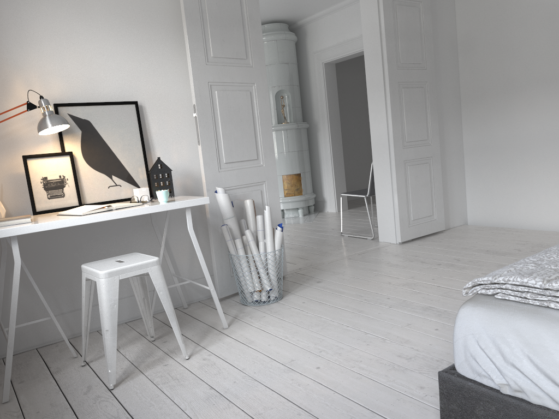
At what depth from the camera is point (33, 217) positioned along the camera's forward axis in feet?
8.24

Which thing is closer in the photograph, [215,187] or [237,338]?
[237,338]

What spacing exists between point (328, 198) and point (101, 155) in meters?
4.60

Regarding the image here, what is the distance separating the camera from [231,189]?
3.38 meters

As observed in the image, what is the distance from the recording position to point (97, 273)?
2230mm

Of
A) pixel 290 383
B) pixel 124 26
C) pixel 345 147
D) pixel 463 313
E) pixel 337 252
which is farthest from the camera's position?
pixel 345 147

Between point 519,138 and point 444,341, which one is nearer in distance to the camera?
point 444,341

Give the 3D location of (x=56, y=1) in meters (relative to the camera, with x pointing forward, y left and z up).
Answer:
(2.81, 1.30, 1.20)

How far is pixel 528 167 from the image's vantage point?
458 cm

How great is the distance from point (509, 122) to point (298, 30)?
3.60 metres

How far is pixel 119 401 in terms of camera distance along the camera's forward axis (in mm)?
2081

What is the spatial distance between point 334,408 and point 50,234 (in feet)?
6.38

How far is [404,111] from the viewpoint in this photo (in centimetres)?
446

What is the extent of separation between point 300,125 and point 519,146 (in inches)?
119

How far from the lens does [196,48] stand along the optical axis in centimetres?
316

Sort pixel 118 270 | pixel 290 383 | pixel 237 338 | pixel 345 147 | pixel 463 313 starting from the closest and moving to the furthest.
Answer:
pixel 463 313 < pixel 290 383 < pixel 118 270 < pixel 237 338 < pixel 345 147

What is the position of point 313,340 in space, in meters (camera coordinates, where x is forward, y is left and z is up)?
(2.50, -0.17, -0.69)

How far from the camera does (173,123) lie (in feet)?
10.7

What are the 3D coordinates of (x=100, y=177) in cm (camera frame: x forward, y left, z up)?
(292, 108, 19)

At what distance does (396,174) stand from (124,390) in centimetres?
308

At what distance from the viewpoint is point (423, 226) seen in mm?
4684

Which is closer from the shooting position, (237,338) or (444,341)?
(444,341)

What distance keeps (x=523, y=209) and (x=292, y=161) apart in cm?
314
